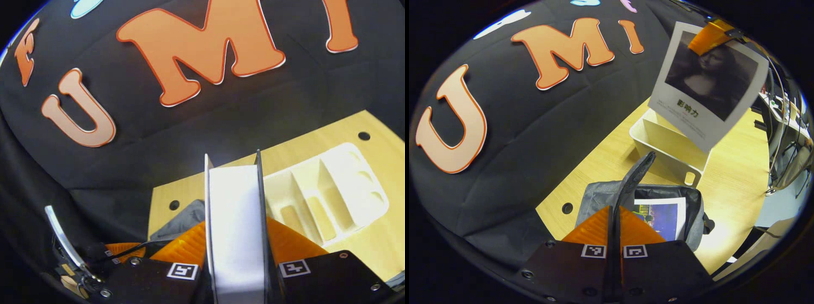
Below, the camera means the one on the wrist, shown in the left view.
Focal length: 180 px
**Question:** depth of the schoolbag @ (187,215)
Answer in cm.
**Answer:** 59.6 cm

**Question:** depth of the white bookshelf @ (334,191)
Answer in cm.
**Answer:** 34.4 cm

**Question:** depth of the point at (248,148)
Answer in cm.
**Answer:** 65.1 cm

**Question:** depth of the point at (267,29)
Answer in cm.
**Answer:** 29.0 cm

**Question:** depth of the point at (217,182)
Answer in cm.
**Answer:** 11.5 cm

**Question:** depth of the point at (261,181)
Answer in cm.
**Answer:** 10.8 cm

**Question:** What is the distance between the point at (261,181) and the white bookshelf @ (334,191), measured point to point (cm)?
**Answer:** 38.9 cm

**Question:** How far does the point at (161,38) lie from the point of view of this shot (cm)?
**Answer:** 29.8 cm

